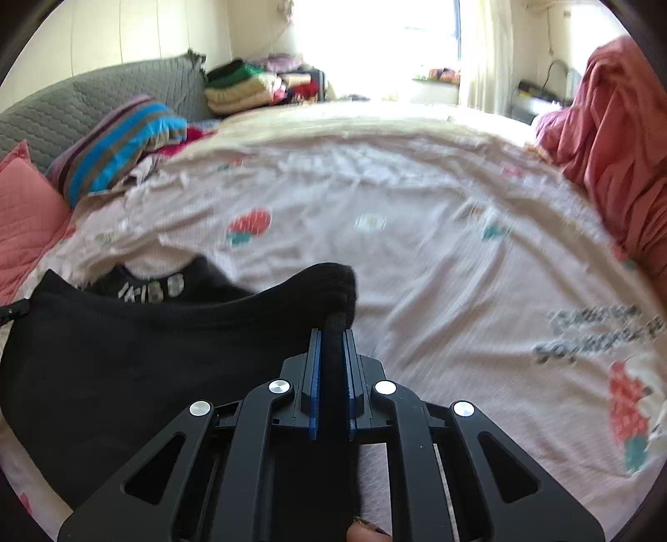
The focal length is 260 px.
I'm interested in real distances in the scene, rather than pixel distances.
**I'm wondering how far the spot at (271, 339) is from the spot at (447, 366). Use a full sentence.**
The direct distance between the spot at (447, 366) and the spot at (271, 339) works out to 11.5 cm.

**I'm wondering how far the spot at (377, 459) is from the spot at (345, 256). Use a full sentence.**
The direct distance between the spot at (345, 256) and the spot at (377, 459) works out to 17.7 cm.

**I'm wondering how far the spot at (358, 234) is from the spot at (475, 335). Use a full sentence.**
The direct distance between the spot at (475, 335) and the spot at (358, 234) works out to 15.5 cm.

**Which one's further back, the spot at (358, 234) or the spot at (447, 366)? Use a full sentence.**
As for the spot at (358, 234) and the spot at (447, 366), the farther away is the spot at (358, 234).

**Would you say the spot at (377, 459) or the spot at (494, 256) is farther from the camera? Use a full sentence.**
As for the spot at (377, 459) and the spot at (494, 256), the farther away is the spot at (494, 256).

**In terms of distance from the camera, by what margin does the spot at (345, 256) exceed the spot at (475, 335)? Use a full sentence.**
Measured from the camera, the spot at (345, 256) sits behind the spot at (475, 335) by 8.3 cm.

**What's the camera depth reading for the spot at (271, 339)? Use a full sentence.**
The range from the camera to the spot at (271, 339) is 15.3 cm.

